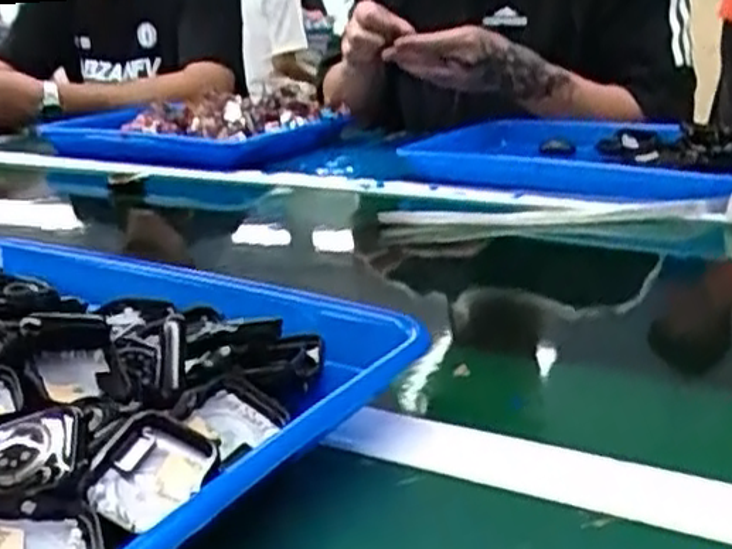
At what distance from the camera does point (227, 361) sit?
0.392 meters

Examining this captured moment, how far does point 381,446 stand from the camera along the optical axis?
1.362ft

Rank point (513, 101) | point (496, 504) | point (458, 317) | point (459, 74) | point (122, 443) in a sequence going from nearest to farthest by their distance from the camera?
point (122, 443) < point (496, 504) < point (459, 74) < point (513, 101) < point (458, 317)

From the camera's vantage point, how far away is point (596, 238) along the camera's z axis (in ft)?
2.551

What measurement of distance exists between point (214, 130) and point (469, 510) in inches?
41.98

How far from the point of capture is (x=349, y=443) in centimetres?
40.8

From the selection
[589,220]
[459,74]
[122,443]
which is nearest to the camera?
[122,443]

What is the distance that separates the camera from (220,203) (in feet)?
4.413

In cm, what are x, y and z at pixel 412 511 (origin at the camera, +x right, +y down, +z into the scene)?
(1.8, 9.0, 34.9)

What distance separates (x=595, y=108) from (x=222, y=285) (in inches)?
30.19

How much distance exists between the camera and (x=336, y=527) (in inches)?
13.53

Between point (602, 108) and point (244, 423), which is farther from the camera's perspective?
point (602, 108)

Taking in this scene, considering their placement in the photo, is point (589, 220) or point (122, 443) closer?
point (122, 443)

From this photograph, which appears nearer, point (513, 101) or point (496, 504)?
point (496, 504)

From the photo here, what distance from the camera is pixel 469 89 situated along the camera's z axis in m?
1.117

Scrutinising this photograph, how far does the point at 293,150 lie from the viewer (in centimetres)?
139.7

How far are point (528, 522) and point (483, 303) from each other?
133.9 cm

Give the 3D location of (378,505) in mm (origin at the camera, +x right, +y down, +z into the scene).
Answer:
(5, 89, 353)

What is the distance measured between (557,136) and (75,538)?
0.847m

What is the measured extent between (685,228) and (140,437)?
56.2 cm

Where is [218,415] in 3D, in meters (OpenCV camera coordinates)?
(-0.057, 0.055, 0.352)

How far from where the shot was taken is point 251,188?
52.79 inches
